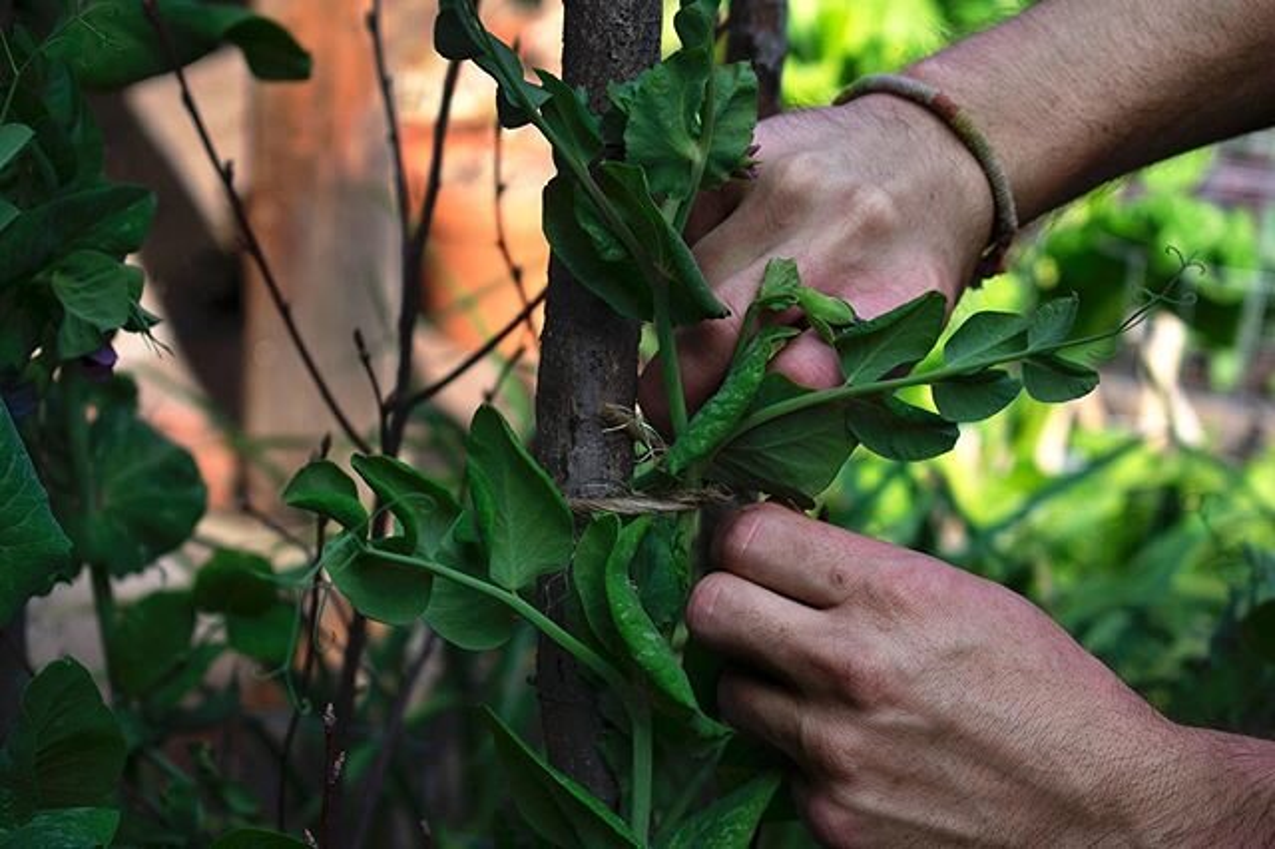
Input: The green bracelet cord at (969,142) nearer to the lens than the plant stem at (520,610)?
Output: No
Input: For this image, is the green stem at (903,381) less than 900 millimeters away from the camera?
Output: Yes
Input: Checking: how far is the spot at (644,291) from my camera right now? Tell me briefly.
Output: About 647 millimeters.
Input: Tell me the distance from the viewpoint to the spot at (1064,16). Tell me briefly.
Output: Estimated at 795 millimeters.
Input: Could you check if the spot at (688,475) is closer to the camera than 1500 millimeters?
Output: Yes
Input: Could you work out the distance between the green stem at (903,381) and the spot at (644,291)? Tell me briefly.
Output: It's about 65 millimeters.
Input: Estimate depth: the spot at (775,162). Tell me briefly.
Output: About 710 millimeters.
